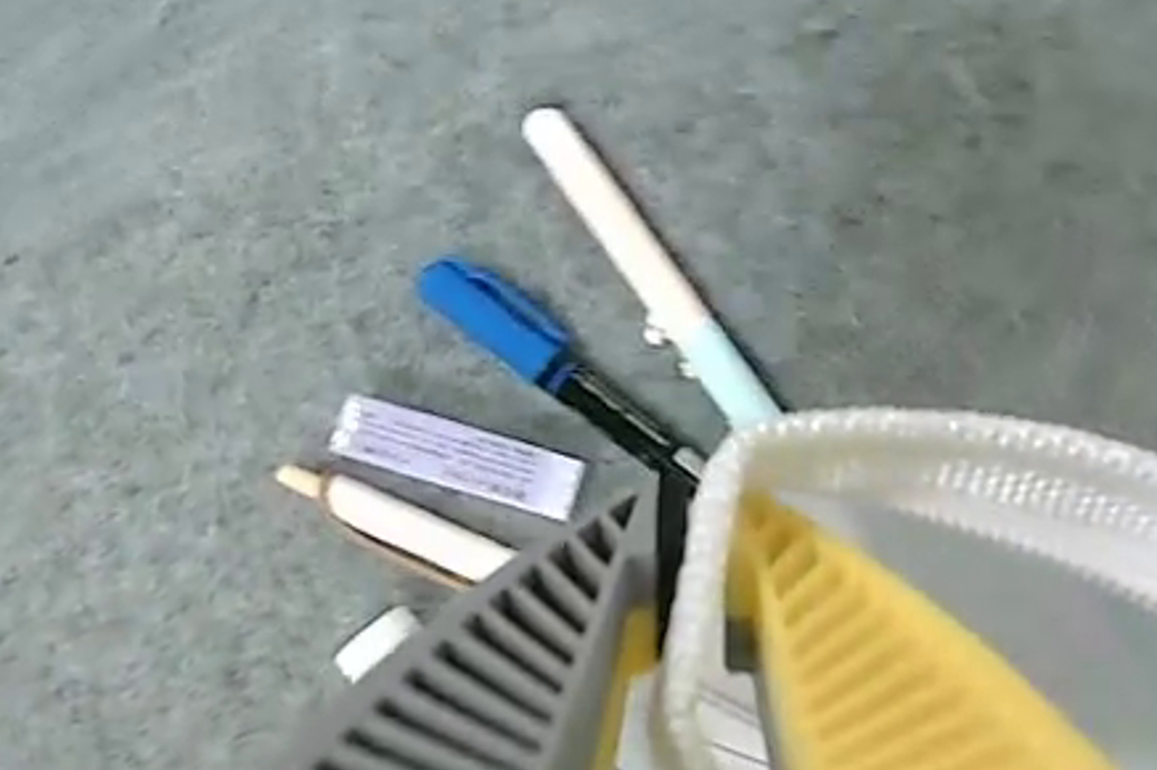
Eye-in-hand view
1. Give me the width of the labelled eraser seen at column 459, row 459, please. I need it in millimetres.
~15 millimetres.
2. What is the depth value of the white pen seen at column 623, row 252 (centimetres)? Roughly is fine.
~29 centimetres.
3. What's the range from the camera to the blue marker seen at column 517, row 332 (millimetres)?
~283 millimetres.
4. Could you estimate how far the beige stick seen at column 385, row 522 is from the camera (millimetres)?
~279 millimetres.
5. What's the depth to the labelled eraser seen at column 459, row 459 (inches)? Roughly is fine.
~11 inches.
